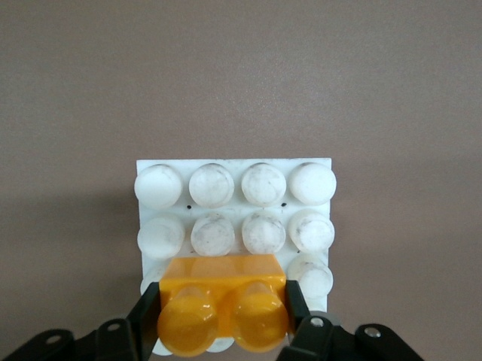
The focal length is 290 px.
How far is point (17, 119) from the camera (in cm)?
17.9
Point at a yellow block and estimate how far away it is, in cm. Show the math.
Position in the image: (228, 296)
Opposite edges: (161, 308), (283, 302)
Size in the image = sqrt((283 - 161)**2 + (308 - 302)**2) = 122 px
Physical size ~ 5.6 cm
Distance = focal length * physical size / size in the image = 290 * 5.6 / 122 = 13.3 cm
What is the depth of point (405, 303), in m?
0.215
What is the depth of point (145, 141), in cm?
18.7
